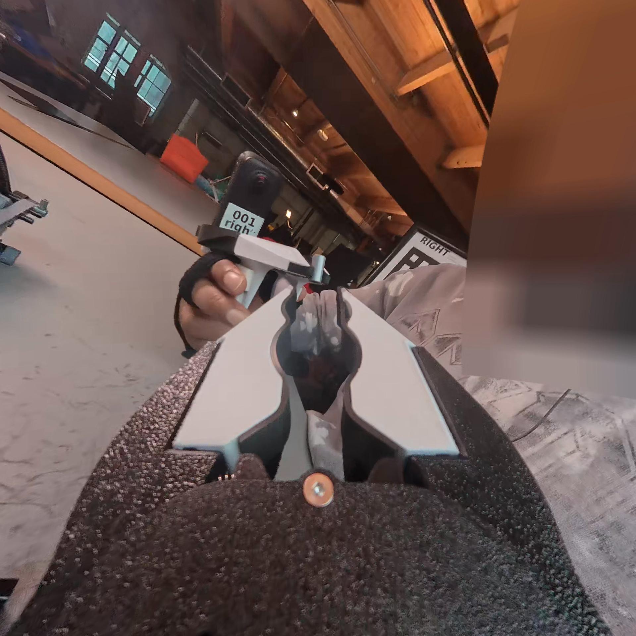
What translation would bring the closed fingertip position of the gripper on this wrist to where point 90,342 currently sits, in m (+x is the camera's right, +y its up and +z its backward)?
(-0.188, -0.034, -0.068)

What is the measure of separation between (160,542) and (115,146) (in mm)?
1305

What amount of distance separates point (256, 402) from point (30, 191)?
509mm

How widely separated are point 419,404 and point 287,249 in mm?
128

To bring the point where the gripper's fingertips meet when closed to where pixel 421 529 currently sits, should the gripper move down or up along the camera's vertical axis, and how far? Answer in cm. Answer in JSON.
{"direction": "down", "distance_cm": 5.1}

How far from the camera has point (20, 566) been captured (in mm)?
107

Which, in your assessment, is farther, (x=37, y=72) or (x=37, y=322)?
(x=37, y=72)

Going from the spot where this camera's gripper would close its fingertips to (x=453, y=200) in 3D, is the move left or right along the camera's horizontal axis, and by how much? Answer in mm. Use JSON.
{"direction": "right", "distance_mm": 2267}

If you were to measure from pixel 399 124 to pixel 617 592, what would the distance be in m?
4.70

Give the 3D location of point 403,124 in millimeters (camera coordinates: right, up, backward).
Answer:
(1213, 2728, -3766)

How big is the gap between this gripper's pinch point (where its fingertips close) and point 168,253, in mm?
481

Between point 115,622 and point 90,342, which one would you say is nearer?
point 115,622

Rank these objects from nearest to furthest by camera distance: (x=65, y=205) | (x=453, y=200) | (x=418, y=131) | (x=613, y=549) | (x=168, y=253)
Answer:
(x=613, y=549)
(x=65, y=205)
(x=168, y=253)
(x=418, y=131)
(x=453, y=200)

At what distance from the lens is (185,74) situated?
4.36 m

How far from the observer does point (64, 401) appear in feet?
0.56

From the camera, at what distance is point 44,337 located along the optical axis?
7.76 inches

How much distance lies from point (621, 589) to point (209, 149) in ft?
20.40

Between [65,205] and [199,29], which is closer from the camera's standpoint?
[65,205]

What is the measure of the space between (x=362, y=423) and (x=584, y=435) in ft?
0.72

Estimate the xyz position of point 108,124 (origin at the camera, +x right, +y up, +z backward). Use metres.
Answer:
(-2.218, 2.049, -2.829)

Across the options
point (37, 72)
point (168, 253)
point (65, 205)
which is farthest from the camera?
point (37, 72)

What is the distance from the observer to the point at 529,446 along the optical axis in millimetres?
199

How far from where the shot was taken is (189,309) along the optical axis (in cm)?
21.2

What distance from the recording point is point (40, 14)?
2.22 meters

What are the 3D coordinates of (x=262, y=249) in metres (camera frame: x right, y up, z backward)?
(-0.036, 0.044, -0.172)

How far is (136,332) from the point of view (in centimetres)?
26.9

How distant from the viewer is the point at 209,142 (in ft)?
16.21
